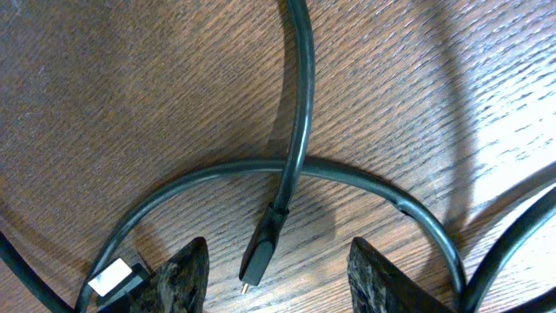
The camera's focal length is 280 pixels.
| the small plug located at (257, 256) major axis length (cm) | 2.8 |
